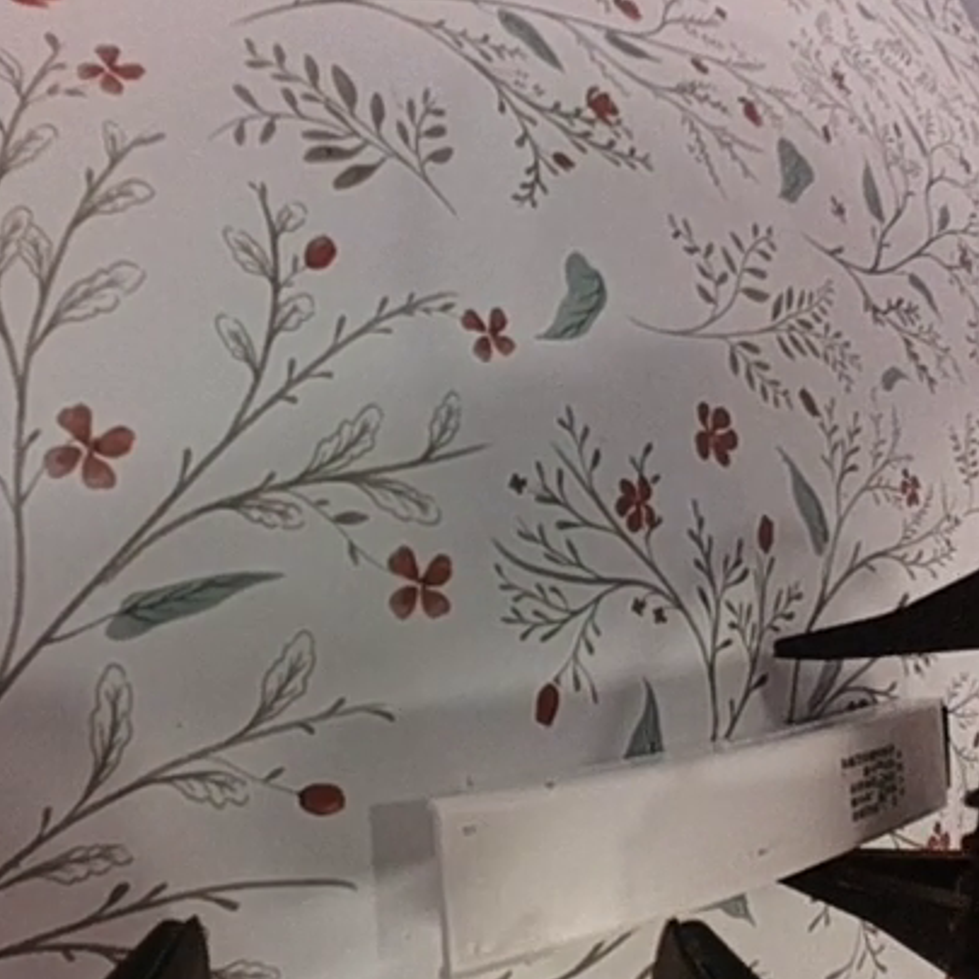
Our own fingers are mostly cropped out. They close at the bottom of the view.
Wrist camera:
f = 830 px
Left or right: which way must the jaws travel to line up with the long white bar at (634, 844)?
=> right
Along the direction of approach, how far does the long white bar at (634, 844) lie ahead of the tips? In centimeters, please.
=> 3.5
